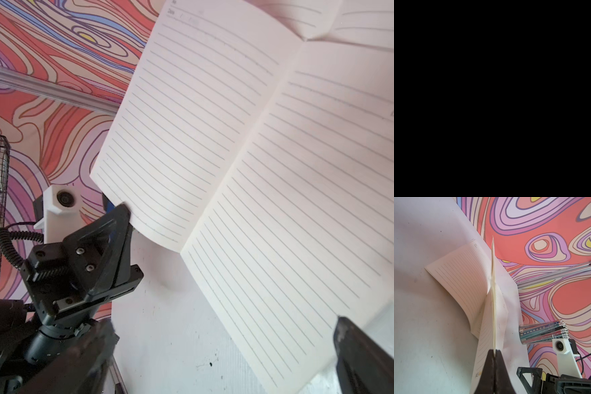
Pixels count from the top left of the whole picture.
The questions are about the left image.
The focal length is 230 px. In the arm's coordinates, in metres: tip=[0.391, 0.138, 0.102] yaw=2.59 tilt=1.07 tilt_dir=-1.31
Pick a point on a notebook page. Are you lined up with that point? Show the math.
Notebook page: pixel (298, 157)
Going straight down, the gripper lands at: (338, 302)
Error right in the picture ≈ -0.021 m
Error up in the picture ≈ 0.097 m
Picture right, in the arm's axes = (cos(yaw), sin(yaw)) = (cos(2.59), sin(2.59)) = (-0.852, 0.524)
Picture up, in the arm's axes = (-sin(yaw), cos(yaw)) = (-0.524, -0.852)
Move = error right × picture right + error up × picture up = -0.021 × (-0.852, 0.524) + 0.097 × (-0.524, -0.852) = (-0.033, -0.094) m
New position = tip + move = (0.391, 0.138) + (-0.033, -0.094) = (0.358, 0.044) m
Length of the move = √((-0.033)² + (-0.094)²) = 0.100 m
Lined up (within 0.02 m)? 0.100 ≥ 0.02, so no
